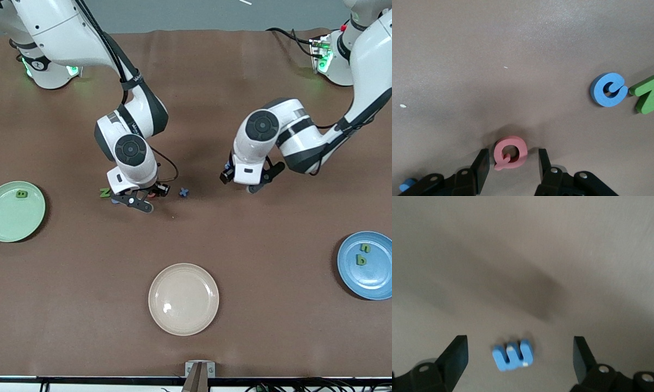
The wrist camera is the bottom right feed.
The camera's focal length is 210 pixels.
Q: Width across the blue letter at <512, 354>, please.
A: ~2.6 centimetres.
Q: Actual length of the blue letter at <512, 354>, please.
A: ~3.8 centimetres.
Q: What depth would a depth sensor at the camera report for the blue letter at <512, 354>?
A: ~19.6 centimetres.
